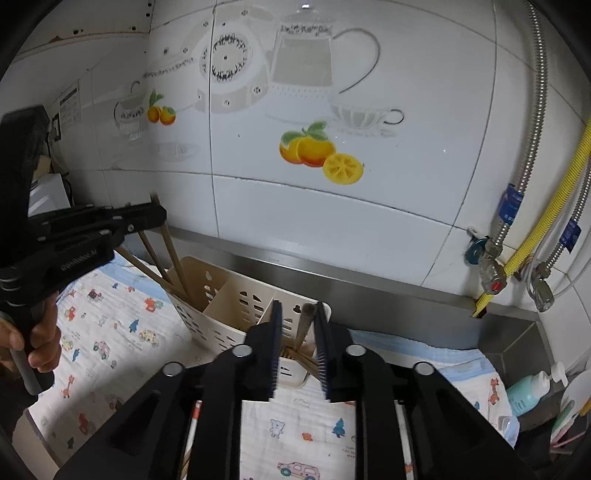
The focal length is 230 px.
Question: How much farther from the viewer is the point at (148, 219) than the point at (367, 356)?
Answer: 0.076 meters farther.

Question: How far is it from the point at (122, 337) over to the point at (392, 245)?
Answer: They're about 0.470 meters apart.

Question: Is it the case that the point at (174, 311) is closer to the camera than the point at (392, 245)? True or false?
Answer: false

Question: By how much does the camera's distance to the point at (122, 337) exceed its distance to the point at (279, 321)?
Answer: 0.197 meters behind.

